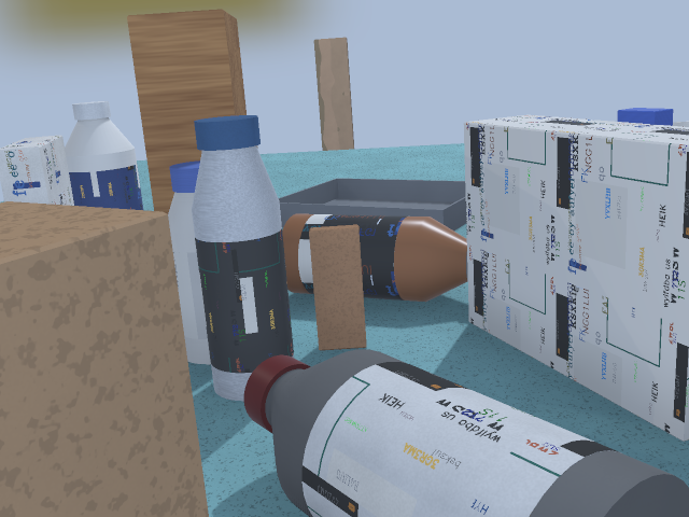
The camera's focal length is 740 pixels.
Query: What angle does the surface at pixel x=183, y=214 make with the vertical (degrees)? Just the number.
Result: 24
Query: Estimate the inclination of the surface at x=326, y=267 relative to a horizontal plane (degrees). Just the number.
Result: 90
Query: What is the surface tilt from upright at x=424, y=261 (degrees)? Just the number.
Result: 12
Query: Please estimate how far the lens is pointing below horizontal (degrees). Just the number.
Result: 15
